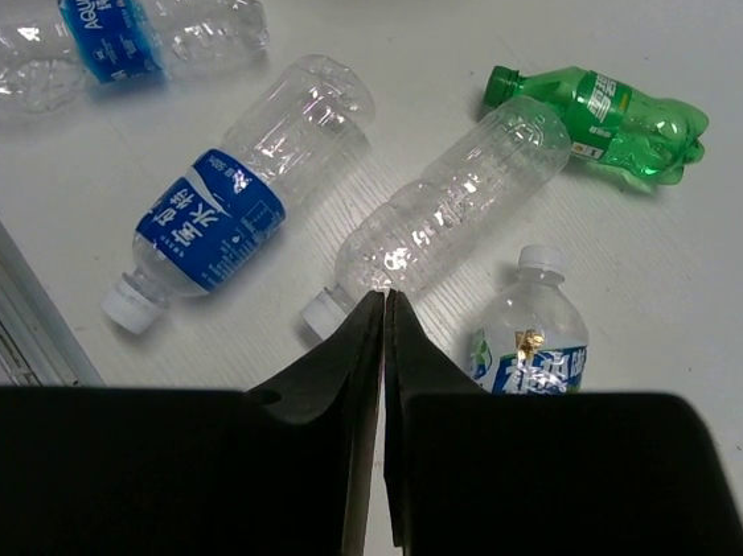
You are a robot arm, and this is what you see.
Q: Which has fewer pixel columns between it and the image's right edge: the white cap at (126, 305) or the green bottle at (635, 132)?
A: The green bottle.
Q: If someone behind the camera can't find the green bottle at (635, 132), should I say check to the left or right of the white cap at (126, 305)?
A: Right.
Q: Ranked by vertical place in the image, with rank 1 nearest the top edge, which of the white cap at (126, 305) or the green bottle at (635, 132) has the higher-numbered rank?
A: The white cap.
